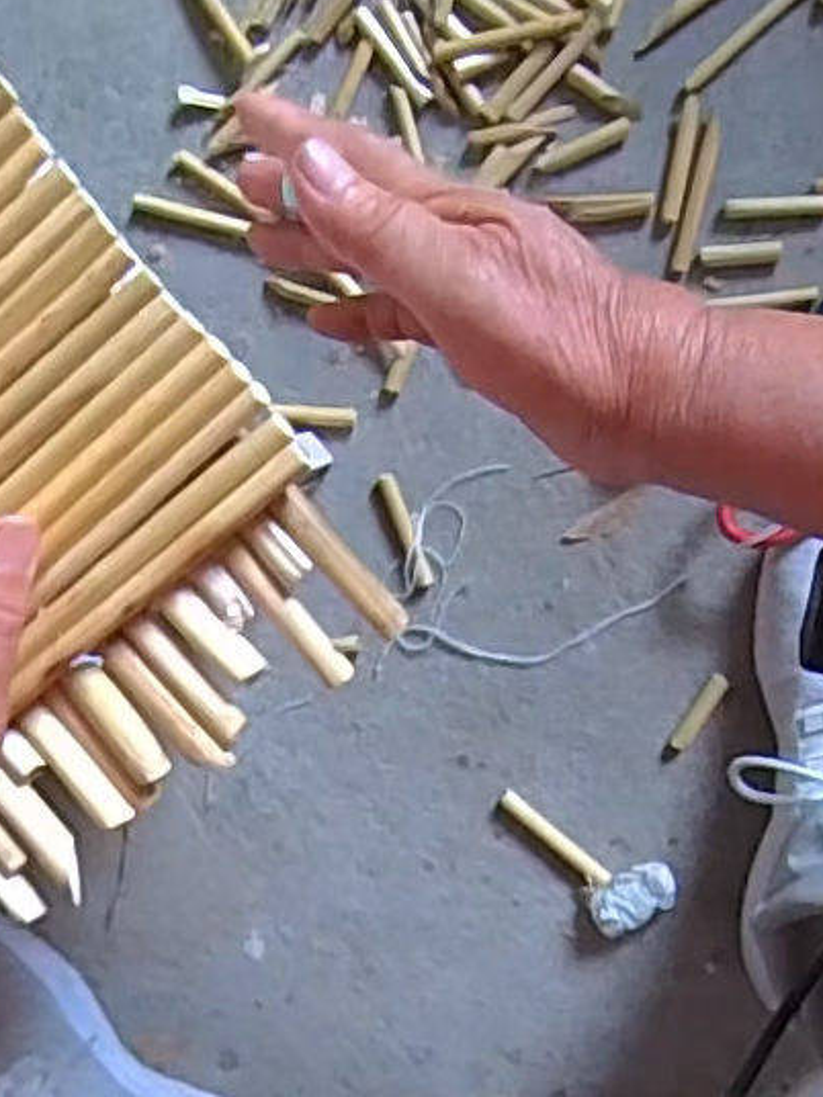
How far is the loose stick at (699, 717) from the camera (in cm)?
56.2
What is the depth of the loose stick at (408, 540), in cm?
56.2
